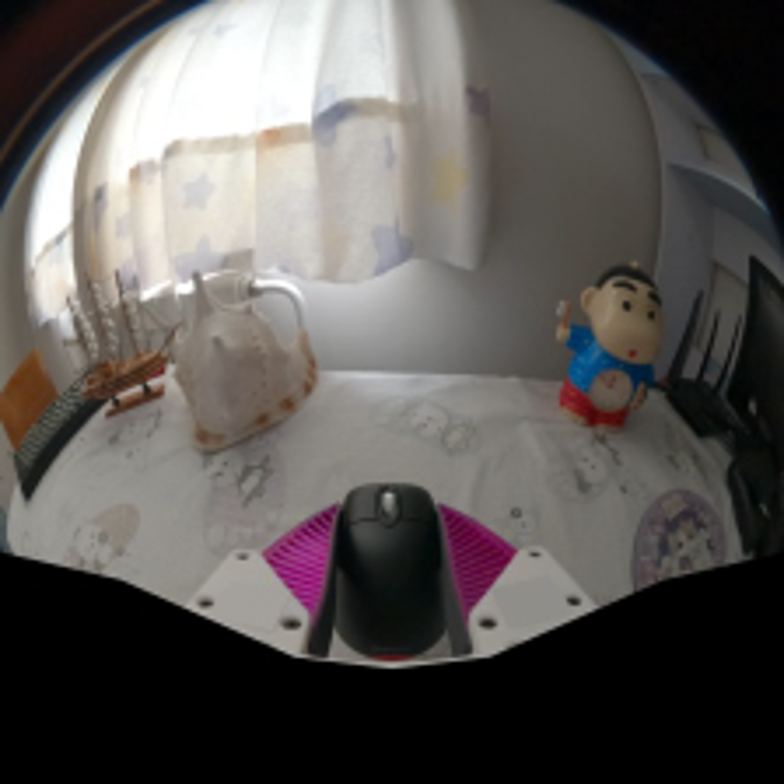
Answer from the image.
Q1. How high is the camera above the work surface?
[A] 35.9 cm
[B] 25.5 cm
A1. B

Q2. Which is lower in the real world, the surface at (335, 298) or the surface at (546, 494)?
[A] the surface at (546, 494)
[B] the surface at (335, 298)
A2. A

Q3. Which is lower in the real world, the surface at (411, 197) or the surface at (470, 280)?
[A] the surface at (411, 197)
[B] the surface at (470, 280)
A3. B

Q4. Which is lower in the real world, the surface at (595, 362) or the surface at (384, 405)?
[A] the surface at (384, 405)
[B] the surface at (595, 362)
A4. A

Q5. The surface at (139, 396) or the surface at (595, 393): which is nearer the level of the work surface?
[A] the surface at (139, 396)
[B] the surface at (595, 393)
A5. A

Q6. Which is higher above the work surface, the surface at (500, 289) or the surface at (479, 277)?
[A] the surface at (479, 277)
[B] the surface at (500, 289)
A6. A

